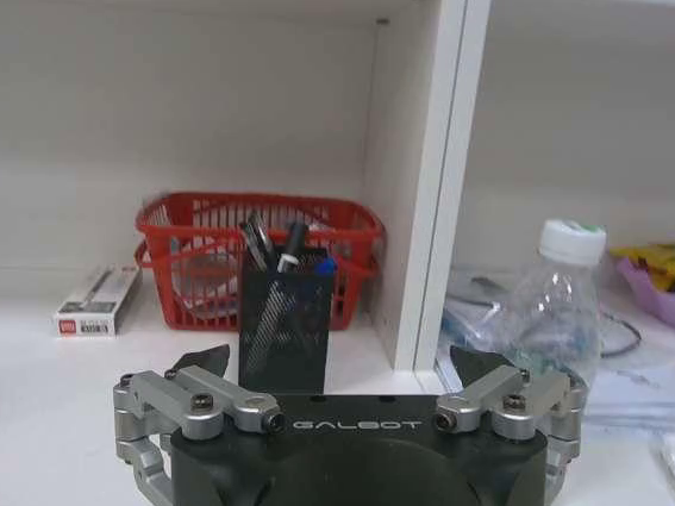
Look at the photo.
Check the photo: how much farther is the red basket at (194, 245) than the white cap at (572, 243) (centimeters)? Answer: 17.9 centimetres
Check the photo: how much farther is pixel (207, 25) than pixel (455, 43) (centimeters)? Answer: 18.6 centimetres
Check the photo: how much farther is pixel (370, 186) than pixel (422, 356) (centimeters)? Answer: 13.1 centimetres
